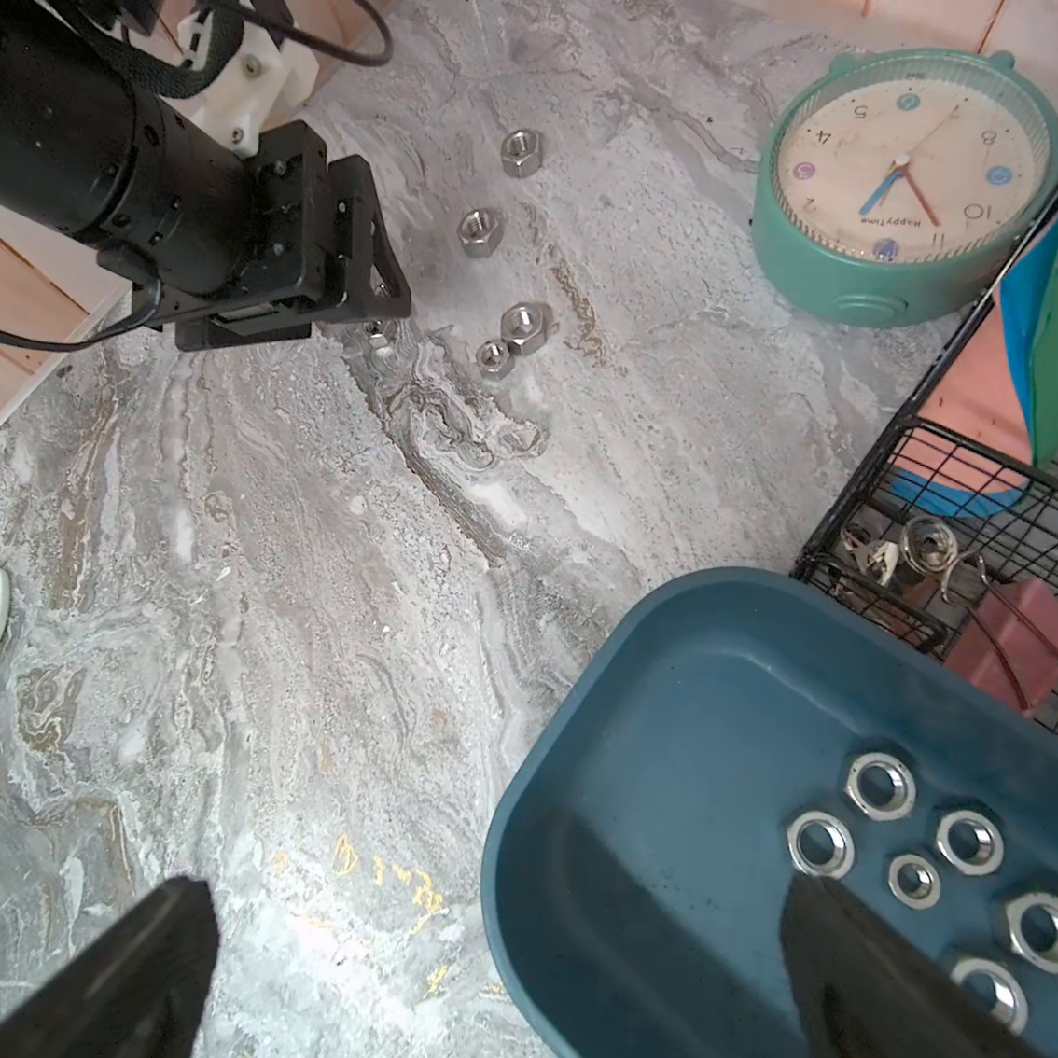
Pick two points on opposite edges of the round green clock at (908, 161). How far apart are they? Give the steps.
True span: about 12.8 cm
Endpoints: (901, 325), (913, 50)
Apparent span = sqrt((913 - 901)^2 + (325 - 50)^2) = 275 px
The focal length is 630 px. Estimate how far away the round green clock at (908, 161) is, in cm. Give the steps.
Depth = focal length * true span / apparent span = 630 * 12.8 / 275 = 29.3 cm
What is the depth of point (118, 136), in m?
0.205
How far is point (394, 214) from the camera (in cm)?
41.2
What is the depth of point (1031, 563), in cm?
25.9
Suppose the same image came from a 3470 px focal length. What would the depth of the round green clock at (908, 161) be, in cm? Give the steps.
Depth = focal length * true span / apparent span = 3470 * 12.8 / 275 = 161.5 cm
